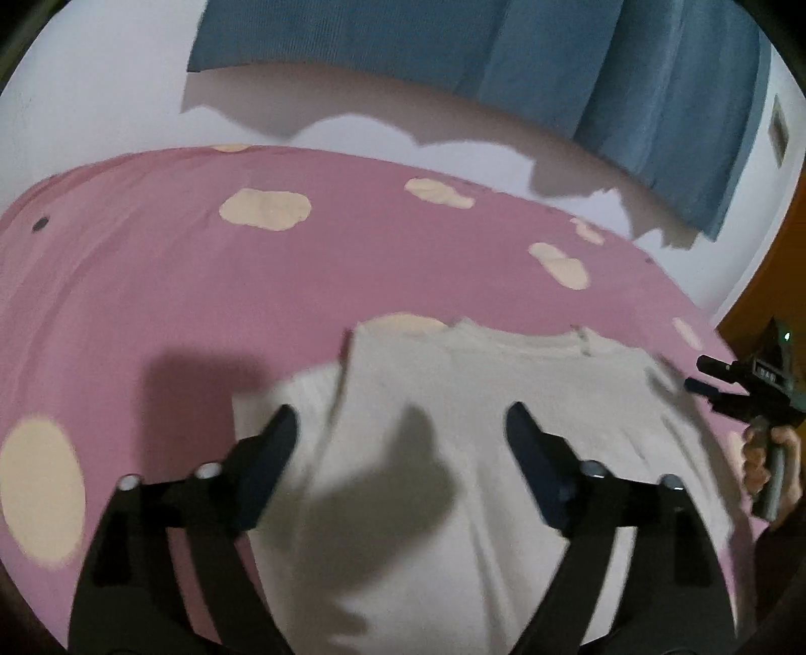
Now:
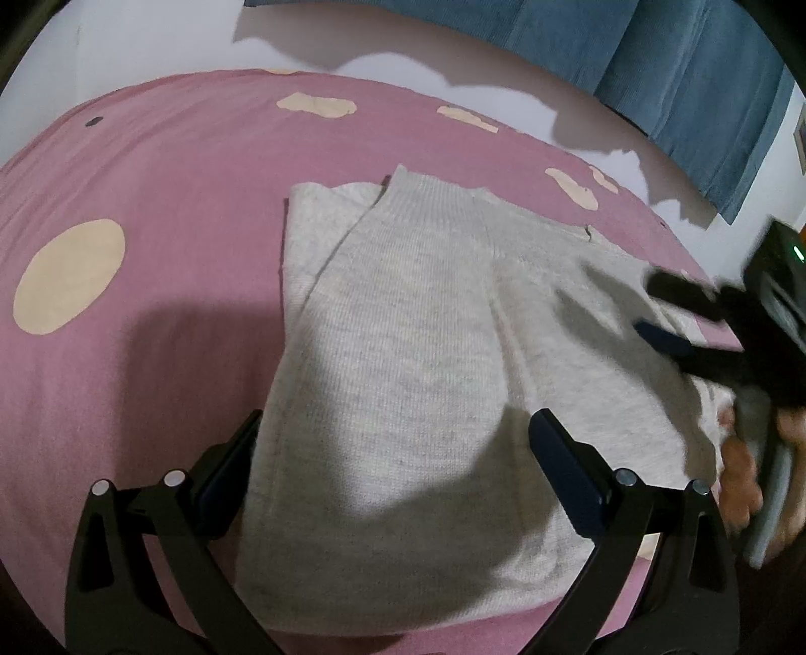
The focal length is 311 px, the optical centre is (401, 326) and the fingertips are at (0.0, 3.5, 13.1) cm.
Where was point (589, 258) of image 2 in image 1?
[588, 384]
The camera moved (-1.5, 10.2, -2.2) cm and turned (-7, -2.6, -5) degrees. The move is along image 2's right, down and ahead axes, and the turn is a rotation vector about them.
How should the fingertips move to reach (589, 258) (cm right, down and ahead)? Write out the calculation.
Same point in image 1: (588, 384)
Lens distortion: too large to triangulate
Depth by eye ≈ 24.2 cm
Right of the camera ≈ 17.2 cm
Down from the camera ≈ -6.2 cm
From the fingertips = (right, down, depth) - fingertips = (17.2, -6.2, 24.2) - (0.0, 3.5, 13.1) = (17.2, -9.7, 11.1) cm
Between the fingers? no
